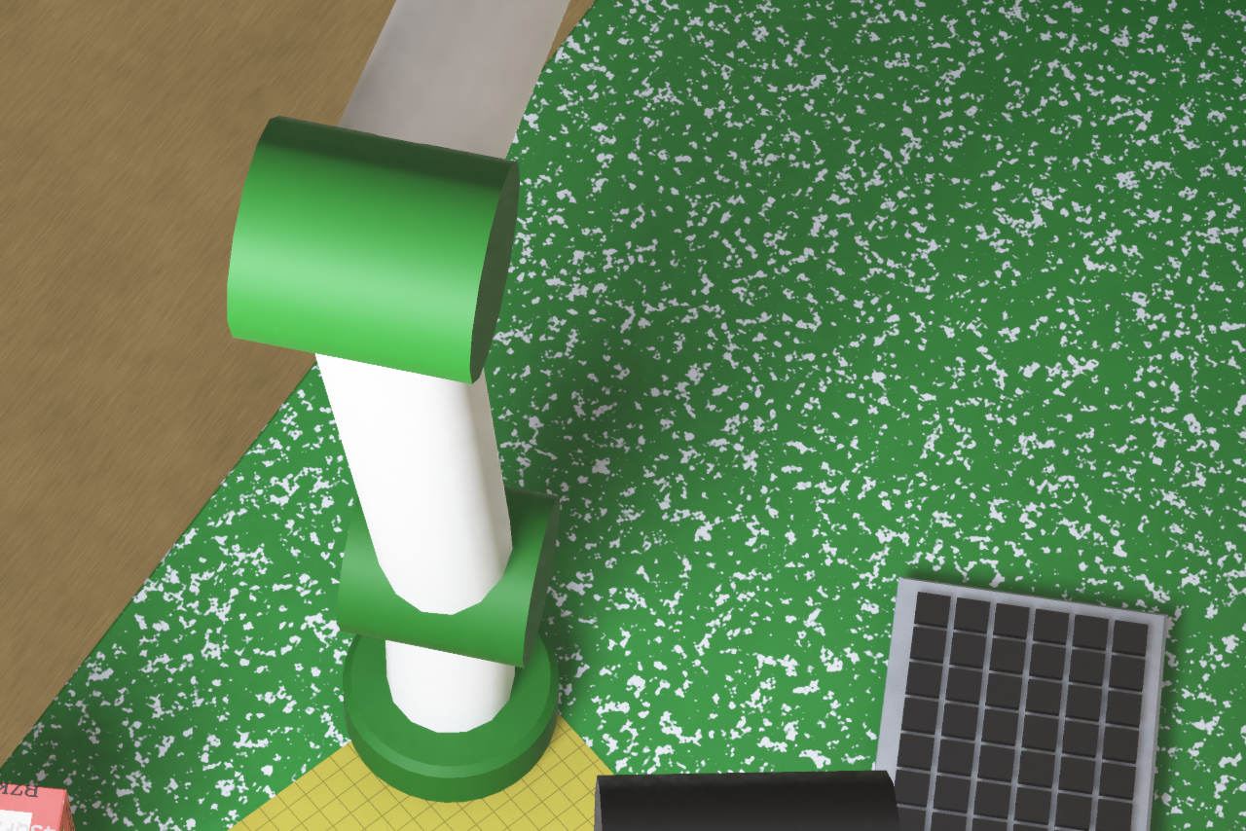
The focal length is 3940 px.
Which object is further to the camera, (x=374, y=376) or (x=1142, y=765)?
(x=1142, y=765)

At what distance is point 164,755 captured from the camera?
185.1 centimetres

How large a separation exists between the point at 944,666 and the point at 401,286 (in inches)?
25.05

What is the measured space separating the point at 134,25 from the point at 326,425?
0.935 metres

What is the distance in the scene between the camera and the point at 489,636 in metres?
1.713

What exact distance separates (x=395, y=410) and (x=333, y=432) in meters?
0.530

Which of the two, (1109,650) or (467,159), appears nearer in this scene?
(467,159)

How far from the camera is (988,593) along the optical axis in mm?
1893

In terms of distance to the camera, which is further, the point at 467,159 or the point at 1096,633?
the point at 1096,633

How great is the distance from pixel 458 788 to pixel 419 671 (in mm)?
77

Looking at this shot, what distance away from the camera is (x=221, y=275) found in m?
2.708

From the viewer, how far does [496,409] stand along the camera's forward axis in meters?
1.952

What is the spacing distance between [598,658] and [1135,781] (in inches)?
10.27

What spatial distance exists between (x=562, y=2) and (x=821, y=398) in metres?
0.545

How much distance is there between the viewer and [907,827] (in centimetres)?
182.6

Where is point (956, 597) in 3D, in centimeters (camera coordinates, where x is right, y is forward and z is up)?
(16.0, 189.1, -8.8)

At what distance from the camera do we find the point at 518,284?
199.0 centimetres

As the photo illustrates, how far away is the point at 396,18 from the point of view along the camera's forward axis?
4.617 ft

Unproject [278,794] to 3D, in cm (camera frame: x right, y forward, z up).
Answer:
(-16.1, 184.2, -17.7)

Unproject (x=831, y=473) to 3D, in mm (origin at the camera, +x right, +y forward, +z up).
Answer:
(103, 1940, -29)

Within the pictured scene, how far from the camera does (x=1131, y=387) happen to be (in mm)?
1971
